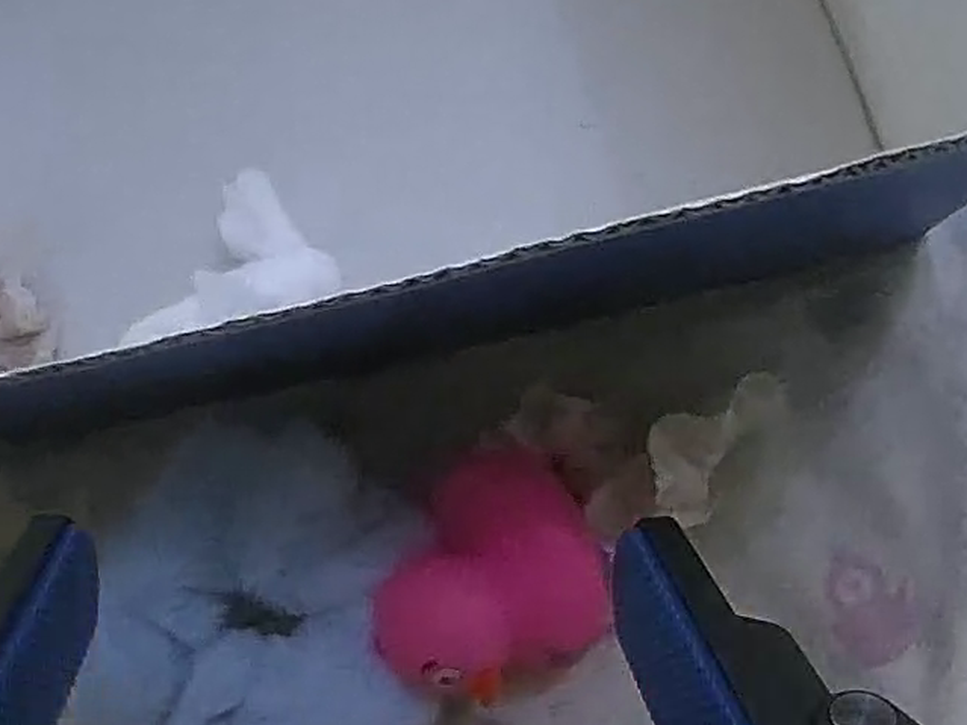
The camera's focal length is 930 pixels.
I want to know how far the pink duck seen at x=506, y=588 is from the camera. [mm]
163 mm or so.
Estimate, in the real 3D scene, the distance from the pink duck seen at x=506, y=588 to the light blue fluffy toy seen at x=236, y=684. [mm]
That's roughly 60 mm.
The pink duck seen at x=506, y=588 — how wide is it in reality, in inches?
Just about 1.8 in.
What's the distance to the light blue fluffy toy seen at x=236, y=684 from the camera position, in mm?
The depth is 178 mm.
